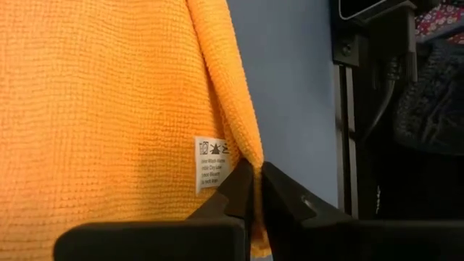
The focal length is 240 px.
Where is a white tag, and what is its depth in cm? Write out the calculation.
Pixel: (214, 163)
Endpoints: (213, 138), (214, 186)
Span in pixels = sqrt((214 - 213)^2 + (186 - 138)^2) = 48 px
Real span: about 2.2 cm
Depth = focal length * real span / span in pixels = 240 * 2.2 / 48 = 11.0 cm
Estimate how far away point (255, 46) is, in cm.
12.6
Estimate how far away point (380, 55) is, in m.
0.143
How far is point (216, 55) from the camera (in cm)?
10.4
